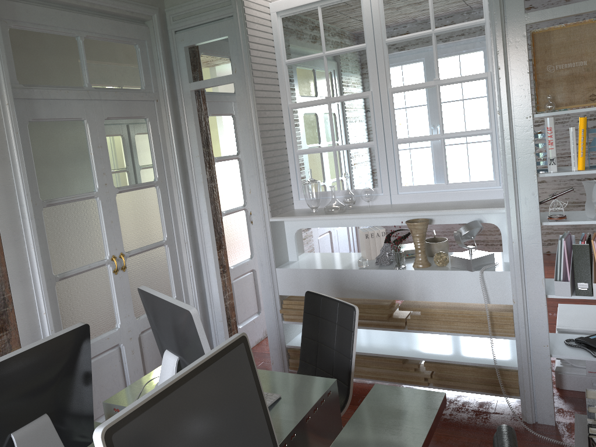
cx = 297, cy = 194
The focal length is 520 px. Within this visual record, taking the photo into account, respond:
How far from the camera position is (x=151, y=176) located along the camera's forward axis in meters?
3.49

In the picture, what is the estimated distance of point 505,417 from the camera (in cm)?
293

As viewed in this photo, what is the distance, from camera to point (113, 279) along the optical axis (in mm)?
3141

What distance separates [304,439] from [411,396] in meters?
0.41

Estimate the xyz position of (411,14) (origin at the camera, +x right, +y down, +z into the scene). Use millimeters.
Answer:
(699, -1111, 3183)

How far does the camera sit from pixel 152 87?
352 centimetres

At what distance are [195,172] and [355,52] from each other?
1392 mm

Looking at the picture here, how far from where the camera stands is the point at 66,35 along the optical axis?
2961 mm

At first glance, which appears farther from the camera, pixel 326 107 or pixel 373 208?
pixel 326 107

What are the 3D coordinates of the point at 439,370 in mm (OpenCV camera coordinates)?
(840, 1046, 3067)

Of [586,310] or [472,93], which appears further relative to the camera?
[586,310]

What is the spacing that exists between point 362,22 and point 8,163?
2.23 m

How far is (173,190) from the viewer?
363 centimetres

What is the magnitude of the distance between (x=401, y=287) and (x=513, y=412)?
88cm

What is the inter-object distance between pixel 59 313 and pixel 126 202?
790 millimetres

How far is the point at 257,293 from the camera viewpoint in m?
4.52

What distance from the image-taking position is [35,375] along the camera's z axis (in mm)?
1440

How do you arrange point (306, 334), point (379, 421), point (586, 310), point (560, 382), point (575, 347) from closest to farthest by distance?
point (379, 421), point (306, 334), point (575, 347), point (560, 382), point (586, 310)

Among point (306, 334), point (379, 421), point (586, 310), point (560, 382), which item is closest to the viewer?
point (379, 421)

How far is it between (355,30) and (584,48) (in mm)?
1355

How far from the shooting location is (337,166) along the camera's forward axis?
3546 millimetres

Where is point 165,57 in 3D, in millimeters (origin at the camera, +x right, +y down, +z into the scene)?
(-922, -949, 3574)

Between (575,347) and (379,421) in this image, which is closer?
(379,421)
